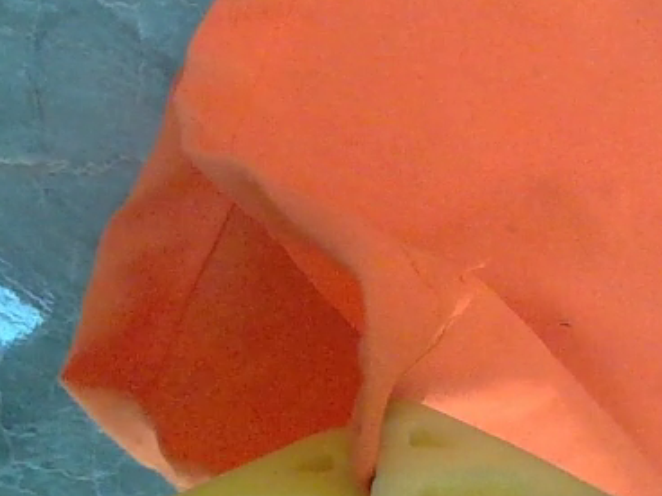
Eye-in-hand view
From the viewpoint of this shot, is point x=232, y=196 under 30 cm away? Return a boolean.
True
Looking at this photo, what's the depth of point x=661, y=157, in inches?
Depth: 6.2 in.
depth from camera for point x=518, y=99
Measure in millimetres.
Approximately 152 mm.
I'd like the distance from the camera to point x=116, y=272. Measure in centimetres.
Approximately 15.2 cm.
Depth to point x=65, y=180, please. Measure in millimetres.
Maybe 149 mm.
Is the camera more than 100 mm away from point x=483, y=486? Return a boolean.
False
